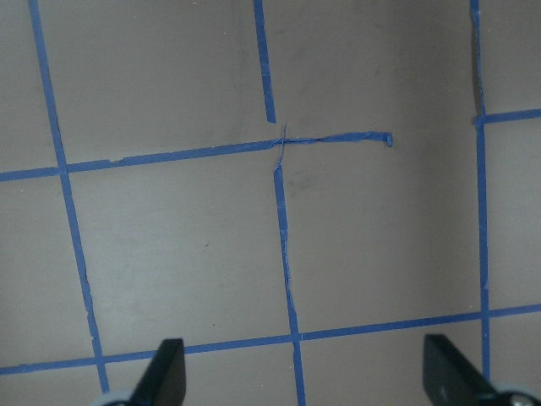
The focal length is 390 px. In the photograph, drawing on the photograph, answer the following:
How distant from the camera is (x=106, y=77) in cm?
43.3

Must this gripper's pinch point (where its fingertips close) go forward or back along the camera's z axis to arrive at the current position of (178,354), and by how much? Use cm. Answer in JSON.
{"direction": "back", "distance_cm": 2.4}

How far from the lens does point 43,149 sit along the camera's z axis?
444 mm

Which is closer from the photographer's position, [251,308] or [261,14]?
[261,14]

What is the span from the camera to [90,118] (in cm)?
44.0

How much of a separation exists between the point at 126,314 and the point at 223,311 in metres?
0.118

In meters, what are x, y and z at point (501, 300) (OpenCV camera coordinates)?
(0.284, 0.119, 0.483)

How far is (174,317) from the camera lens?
1.567 feet

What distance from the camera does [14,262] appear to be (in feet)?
1.520

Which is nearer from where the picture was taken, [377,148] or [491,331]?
[377,148]

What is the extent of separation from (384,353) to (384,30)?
1.255 ft

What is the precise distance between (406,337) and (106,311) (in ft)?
1.210

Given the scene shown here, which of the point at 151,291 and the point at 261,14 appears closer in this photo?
the point at 261,14

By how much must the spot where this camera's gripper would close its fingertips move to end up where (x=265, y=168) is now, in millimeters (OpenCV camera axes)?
(-20, -99, 292)

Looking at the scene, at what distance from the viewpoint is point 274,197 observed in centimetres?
45.7

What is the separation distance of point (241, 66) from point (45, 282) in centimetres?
34.3

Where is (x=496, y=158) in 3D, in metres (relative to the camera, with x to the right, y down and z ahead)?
(0.262, -0.053, 0.456)

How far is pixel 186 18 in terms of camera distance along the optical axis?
42.5cm

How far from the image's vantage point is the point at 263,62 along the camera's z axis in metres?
0.434

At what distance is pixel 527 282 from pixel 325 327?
0.254 meters

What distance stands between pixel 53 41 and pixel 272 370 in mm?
458

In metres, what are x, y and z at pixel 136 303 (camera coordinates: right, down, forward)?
(-0.163, 0.119, 0.474)

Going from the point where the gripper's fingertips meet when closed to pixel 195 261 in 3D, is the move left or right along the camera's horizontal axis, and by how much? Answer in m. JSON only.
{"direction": "left", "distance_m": 0.103}

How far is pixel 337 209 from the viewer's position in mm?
461

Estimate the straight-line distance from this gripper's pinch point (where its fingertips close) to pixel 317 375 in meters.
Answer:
0.371
